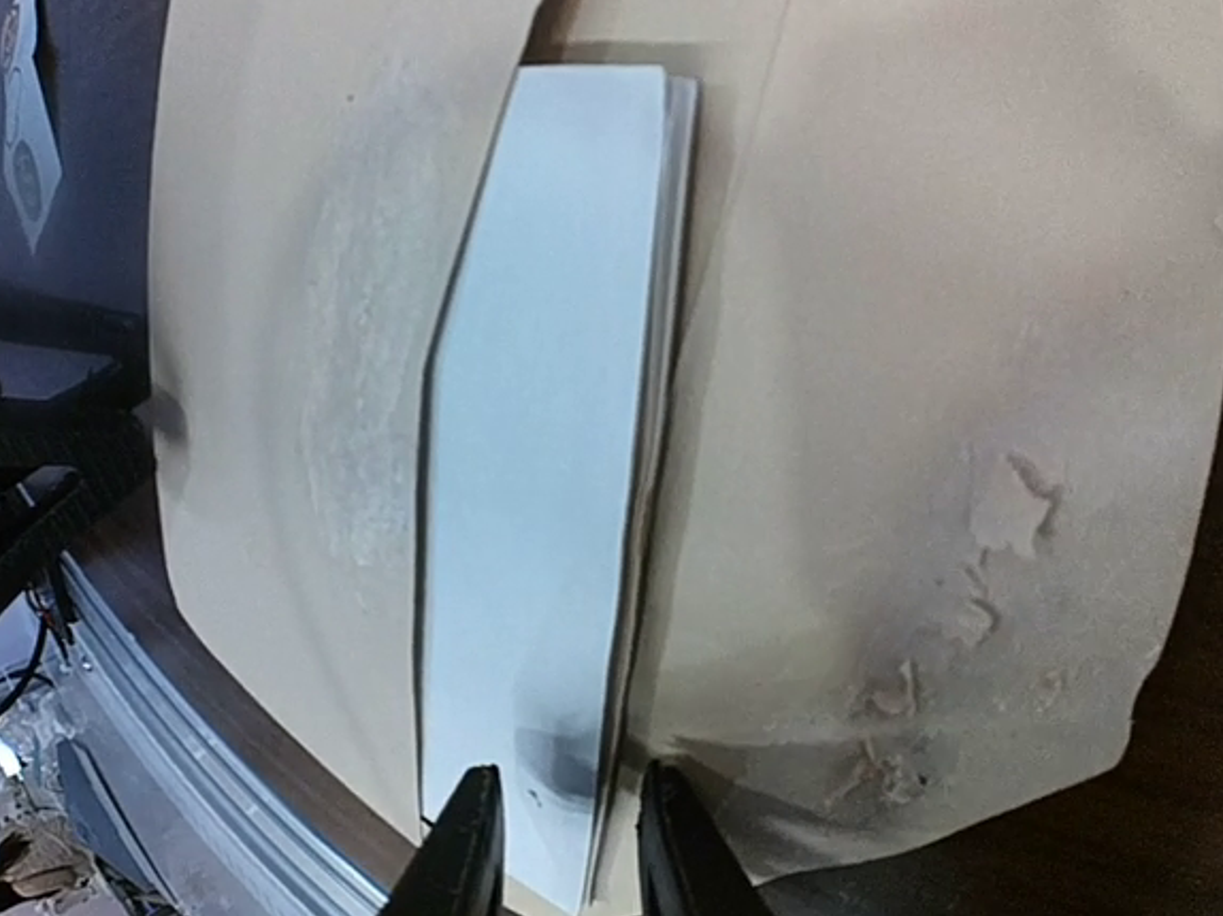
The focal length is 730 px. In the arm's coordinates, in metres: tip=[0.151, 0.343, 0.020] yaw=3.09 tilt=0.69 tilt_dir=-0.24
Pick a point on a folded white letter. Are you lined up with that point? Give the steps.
Folded white letter: pixel (540, 446)
Where the gripper would land, going straight down: (584, 791)
Error right in the picture: about -0.007 m
Error up in the picture: about 0.052 m
Picture right, in the arm's axes = (cos(yaw), sin(yaw)) = (cos(3.09), sin(3.09)) = (-0.999, 0.052)
Picture up, in the arm's axes = (-sin(yaw), cos(yaw)) = (-0.052, -0.999)
Move = error right * picture right + error up * picture up = -0.007 * (-0.999, 0.052) + 0.052 * (-0.052, -0.999) = (0.004, -0.052) m
Goal = tip + move = (0.151, 0.343) + (0.004, -0.052) = (0.155, 0.291) m
Length of the move = sqrt(0.004^2 + (-0.052)^2) = 0.052 m
Lined up (within 0.02 m)? 0.052 >= 0.02, so no
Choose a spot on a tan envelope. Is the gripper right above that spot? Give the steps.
Tan envelope: pixel (275, 231)
Where the gripper would land, going straight down: (584, 791)
Error right in the picture: about -0.062 m
Error up in the picture: about 0.077 m
Picture right, in the arm's axes = (cos(yaw), sin(yaw)) = (cos(3.09), sin(3.09)) = (-0.999, 0.052)
Picture up, in the arm's axes = (-sin(yaw), cos(yaw)) = (-0.052, -0.999)
Move = error right * picture right + error up * picture up = -0.062 * (-0.999, 0.052) + 0.077 * (-0.052, -0.999) = (0.058, -0.080) m
Goal = tip + move = (0.151, 0.343) + (0.058, -0.080) = (0.209, 0.263) m
Length of the move = sqrt(0.058^2 + (-0.080)^2) = 0.099 m
Lined up (within 0.02 m)? 0.099 >= 0.02, so no
